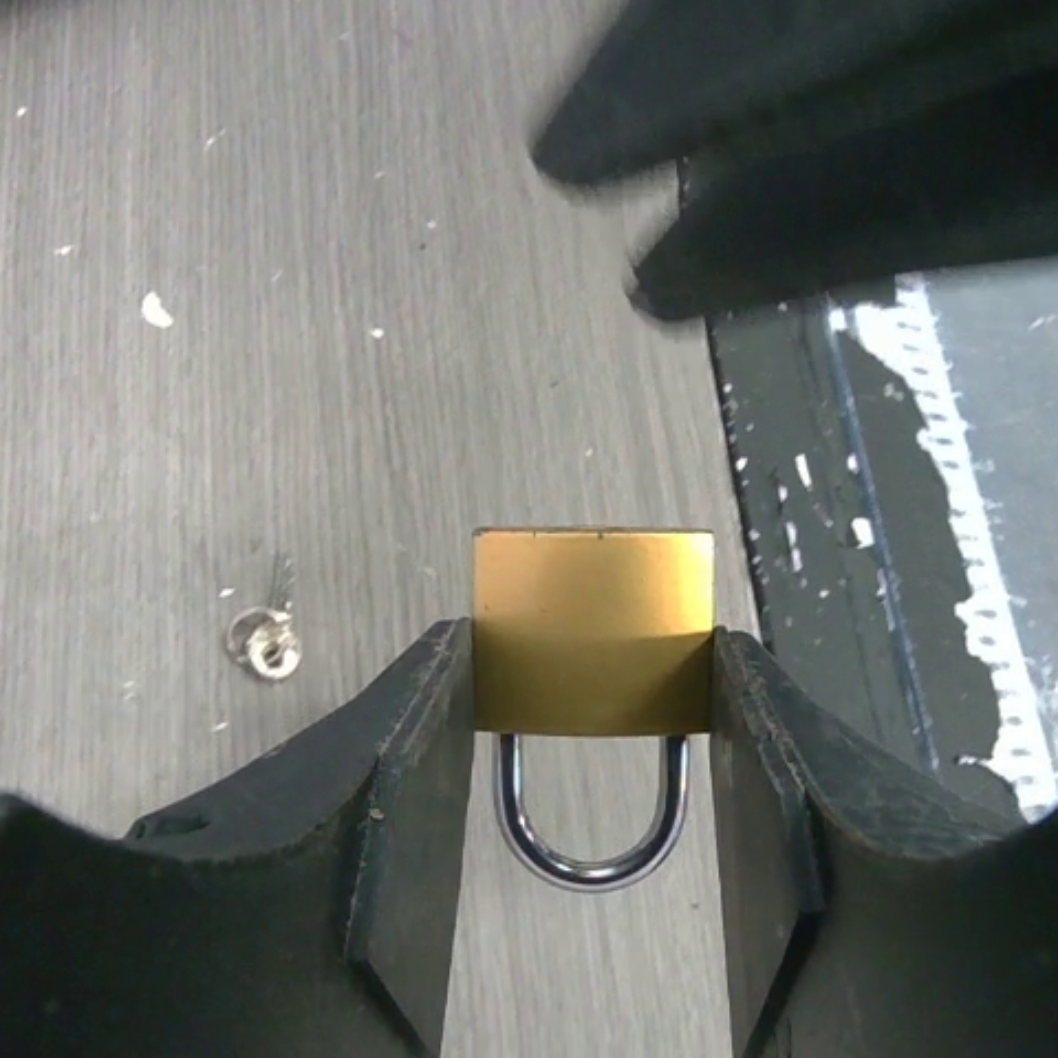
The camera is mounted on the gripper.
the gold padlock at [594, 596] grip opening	0.035 m
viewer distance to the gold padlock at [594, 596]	0.142 m
